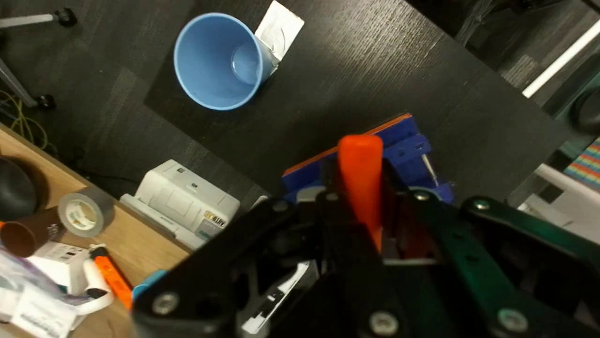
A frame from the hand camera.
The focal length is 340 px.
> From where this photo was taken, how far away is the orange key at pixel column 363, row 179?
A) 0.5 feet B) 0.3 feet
A)
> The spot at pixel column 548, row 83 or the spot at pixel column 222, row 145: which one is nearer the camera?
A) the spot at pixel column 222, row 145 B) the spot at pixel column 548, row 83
A)
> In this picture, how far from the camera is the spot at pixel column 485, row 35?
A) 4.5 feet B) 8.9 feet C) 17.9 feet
A)
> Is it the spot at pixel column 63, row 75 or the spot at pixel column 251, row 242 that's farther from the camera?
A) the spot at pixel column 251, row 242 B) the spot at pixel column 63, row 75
B)
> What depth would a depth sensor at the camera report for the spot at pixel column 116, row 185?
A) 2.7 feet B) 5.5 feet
B)
